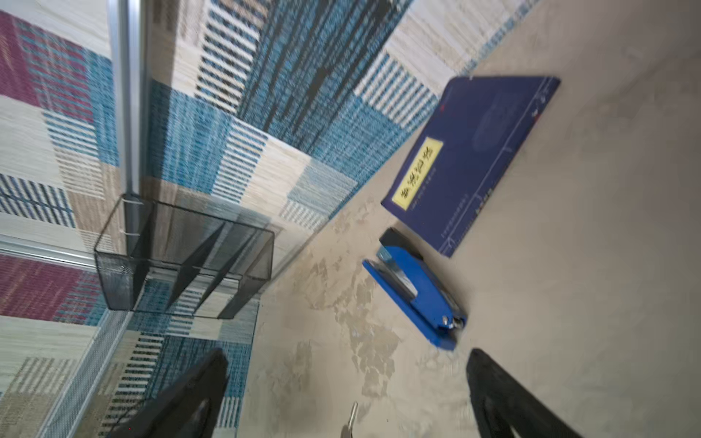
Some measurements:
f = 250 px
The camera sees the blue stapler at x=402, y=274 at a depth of 29.1 centimeters.
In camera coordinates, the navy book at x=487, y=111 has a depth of 27.3 centimeters.
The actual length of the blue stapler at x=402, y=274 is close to 13.3 centimeters.
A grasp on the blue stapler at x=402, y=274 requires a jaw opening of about 4.8 centimeters.
